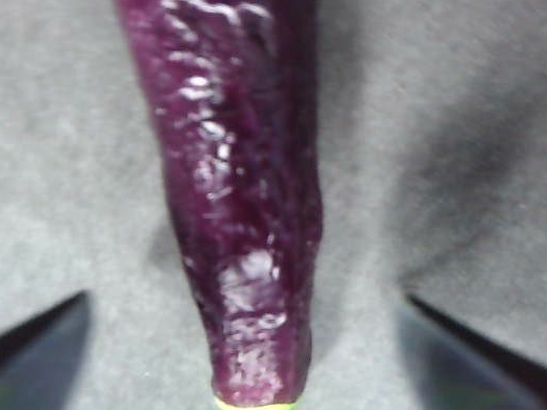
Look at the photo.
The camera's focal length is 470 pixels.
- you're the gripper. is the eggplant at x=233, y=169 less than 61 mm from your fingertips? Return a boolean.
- true
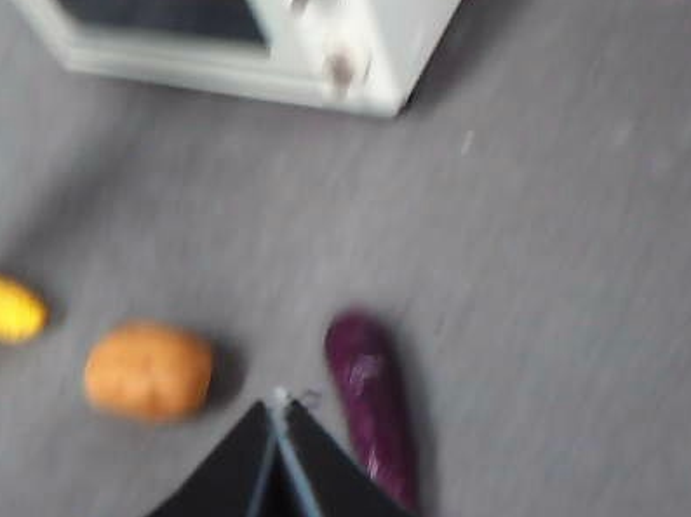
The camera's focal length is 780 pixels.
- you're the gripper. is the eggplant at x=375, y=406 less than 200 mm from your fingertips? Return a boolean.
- false
